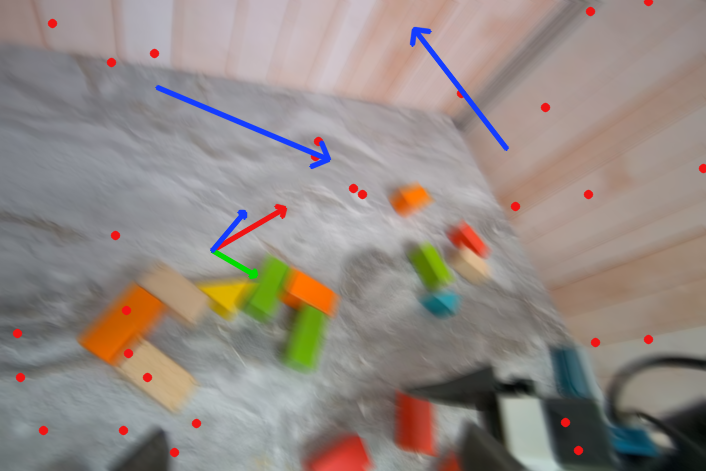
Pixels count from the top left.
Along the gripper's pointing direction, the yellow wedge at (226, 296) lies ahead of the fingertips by 18.3 cm.
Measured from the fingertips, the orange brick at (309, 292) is 23.3 cm away.
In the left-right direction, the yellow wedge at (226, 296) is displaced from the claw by 8.5 cm to the left.
